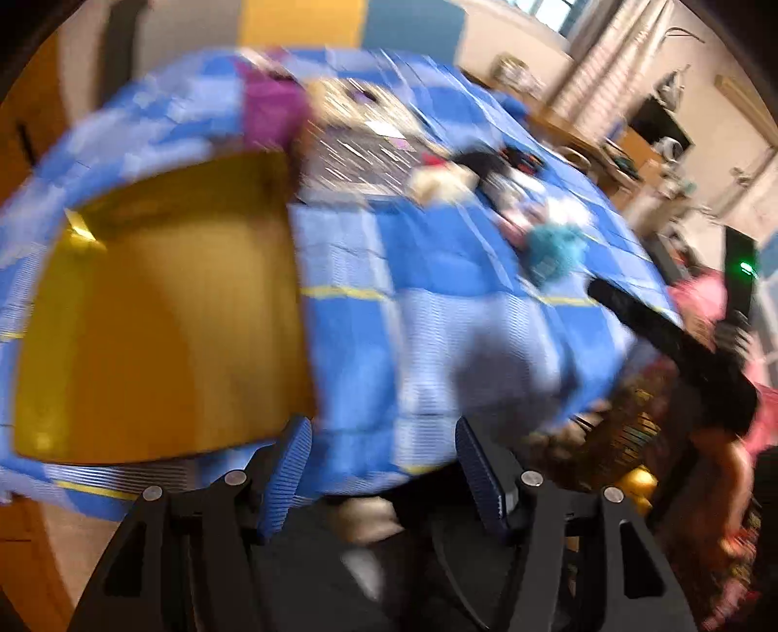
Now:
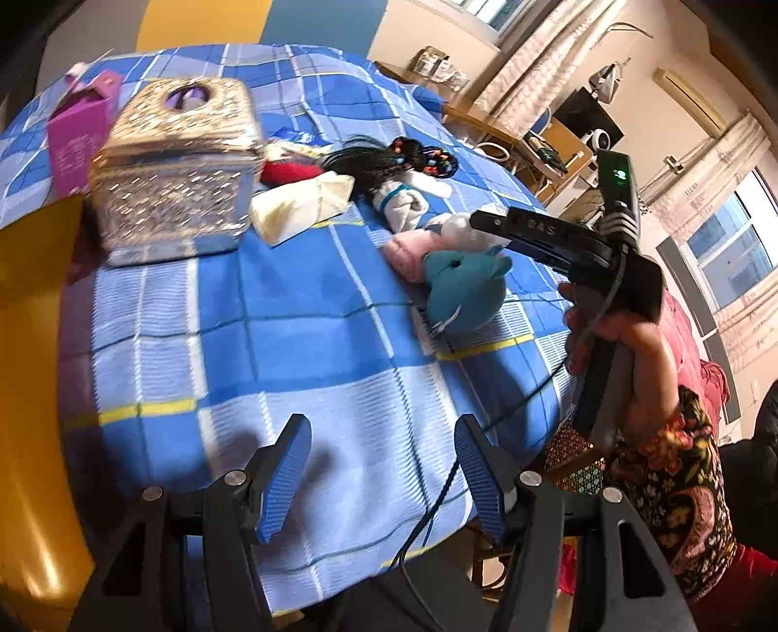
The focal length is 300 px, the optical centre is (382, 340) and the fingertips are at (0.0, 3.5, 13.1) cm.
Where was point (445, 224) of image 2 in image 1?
[540, 210]
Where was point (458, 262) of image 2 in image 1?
[550, 236]
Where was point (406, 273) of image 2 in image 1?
[513, 240]
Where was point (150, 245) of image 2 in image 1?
[337, 190]
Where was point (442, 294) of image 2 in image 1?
[539, 256]
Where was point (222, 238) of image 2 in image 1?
[386, 196]
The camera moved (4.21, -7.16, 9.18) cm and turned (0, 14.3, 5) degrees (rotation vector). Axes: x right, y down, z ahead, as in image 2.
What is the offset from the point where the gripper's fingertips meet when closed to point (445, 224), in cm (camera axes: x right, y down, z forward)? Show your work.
Match in image 1: (540, 210)
Lens distortion: too large to triangulate
Estimated depth ≈ 25.9 cm
Right of the camera ≈ 5.8 cm
Down from the camera ≈ -10.7 cm
Offset = (right, down, depth) - fingertips = (5.8, -10.7, 25.9) - (0.0, 3.5, 13.1) = (5.8, -14.2, 12.8) cm
Would closing now pinch that exact spot? no
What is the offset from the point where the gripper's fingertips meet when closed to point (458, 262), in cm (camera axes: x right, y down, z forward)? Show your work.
Match in image 1: (550, 236)
Lens distortion: too large to triangulate
Estimated depth ≈ 22.8 cm
Right of the camera ≈ 6.1 cm
Down from the camera ≈ -6.2 cm
Offset = (right, down, depth) - fingertips = (6.1, -6.2, 22.8) - (0.0, 3.5, 13.1) = (6.1, -9.7, 9.7) cm
Would closing now pinch that exact spot? no
